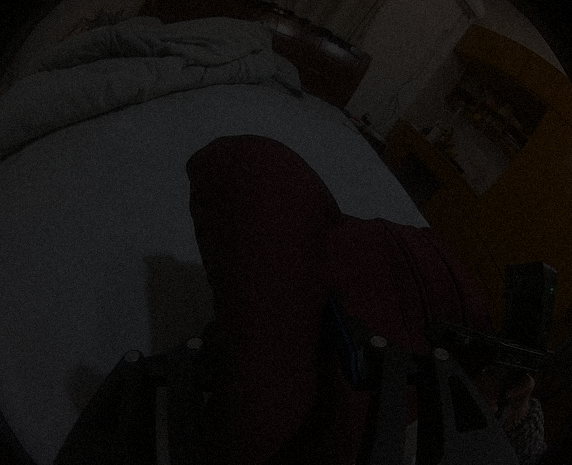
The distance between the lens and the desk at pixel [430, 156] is 174.1cm.
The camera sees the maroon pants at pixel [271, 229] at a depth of 9.7cm.
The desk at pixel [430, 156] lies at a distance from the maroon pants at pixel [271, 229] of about 236.4cm.
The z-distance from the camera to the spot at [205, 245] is 10.5cm.
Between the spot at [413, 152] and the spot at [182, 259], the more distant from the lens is the spot at [413, 152].
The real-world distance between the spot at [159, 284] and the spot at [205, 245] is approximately 15.7cm.
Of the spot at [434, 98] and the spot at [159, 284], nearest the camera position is the spot at [159, 284].
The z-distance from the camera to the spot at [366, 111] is 185.1cm.
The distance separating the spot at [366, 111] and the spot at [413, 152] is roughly 65.6cm.
